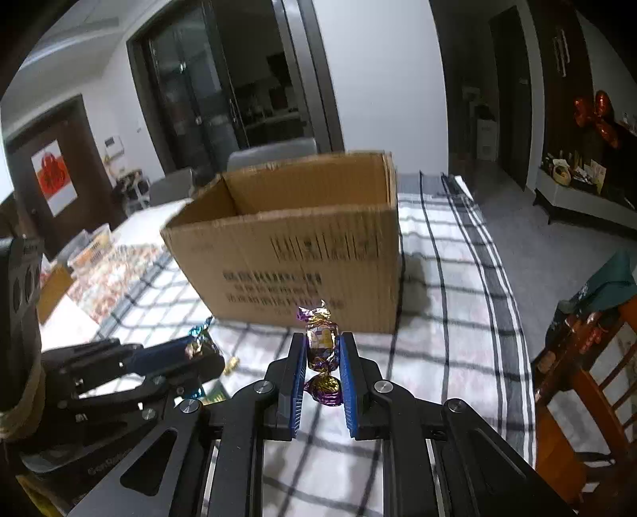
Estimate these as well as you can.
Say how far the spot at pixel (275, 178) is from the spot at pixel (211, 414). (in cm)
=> 29.6
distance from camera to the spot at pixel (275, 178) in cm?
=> 30.3
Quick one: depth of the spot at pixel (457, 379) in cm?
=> 19.5
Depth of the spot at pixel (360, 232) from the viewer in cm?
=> 16.7
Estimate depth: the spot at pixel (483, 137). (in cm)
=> 232.5
